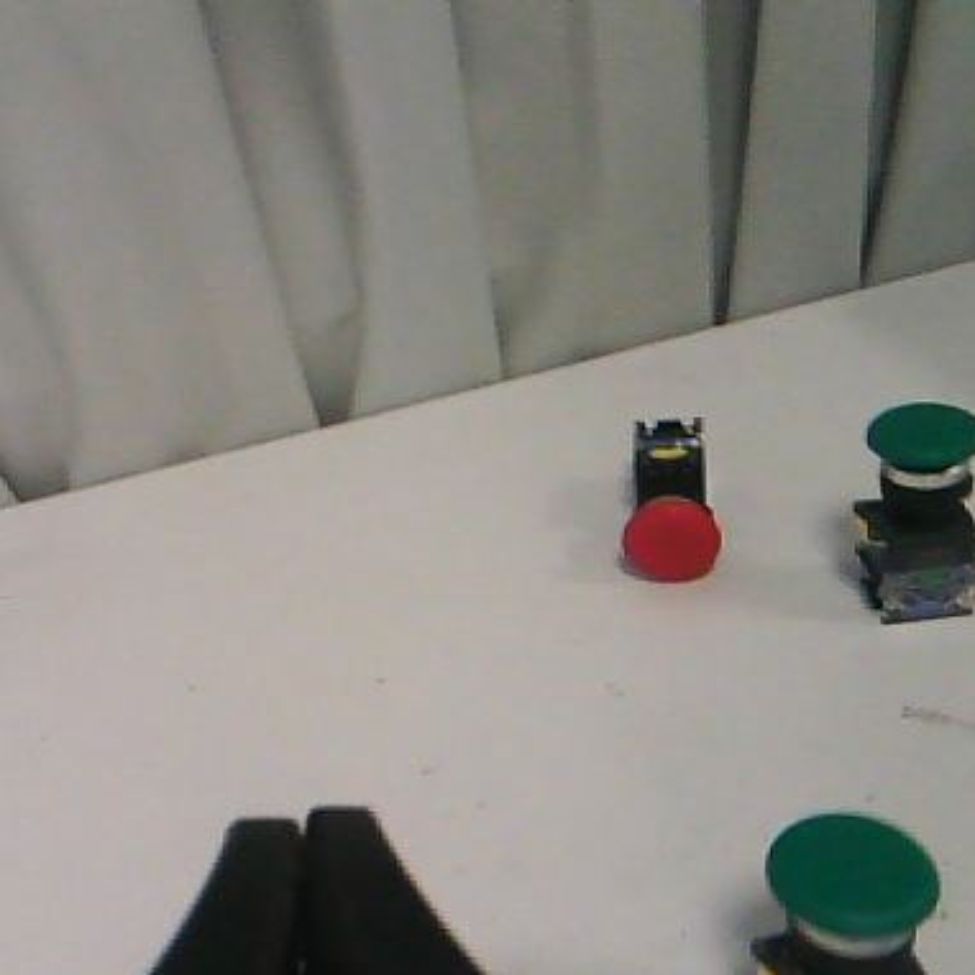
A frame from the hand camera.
[request] the red cap how wide
Reply in plain English.
[reply] To fit around the red cap, the fingers should spread 37 mm.
[request] Depth reading at the red cap? Reply in plain English.
[reply] The range from the camera to the red cap is 500 mm.
